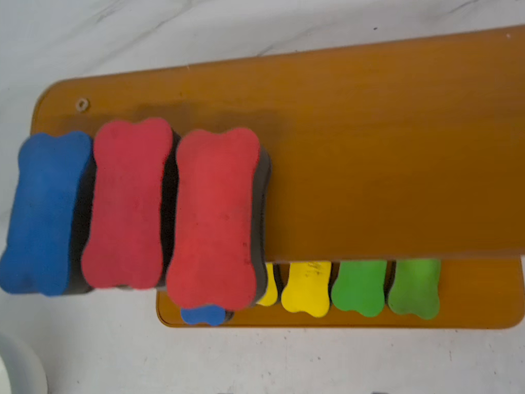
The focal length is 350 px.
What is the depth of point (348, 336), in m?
0.282
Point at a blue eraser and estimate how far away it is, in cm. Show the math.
Pixel: (51, 206)
Opposite edges: (42, 293), (49, 135)
Apparent size = √((49 − 42)² + (293 − 135)²) = 158 px
Physical size ≈ 6.9 cm
Distance from the camera = focal length × physical size / apparent size = 350 × 6.9 / 158 = 15.3 cm
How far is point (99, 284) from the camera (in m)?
0.148
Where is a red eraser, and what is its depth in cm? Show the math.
Pixel: (216, 274)
Opposite edges: (216, 305), (220, 134)
Apparent size = √((220 − 216)² + (305 − 134)²) = 171 px
Physical size ≈ 6.8 cm
Distance from the camera = focal length × physical size / apparent size = 350 × 6.8 / 171 = 13.9 cm
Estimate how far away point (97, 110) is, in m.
0.188
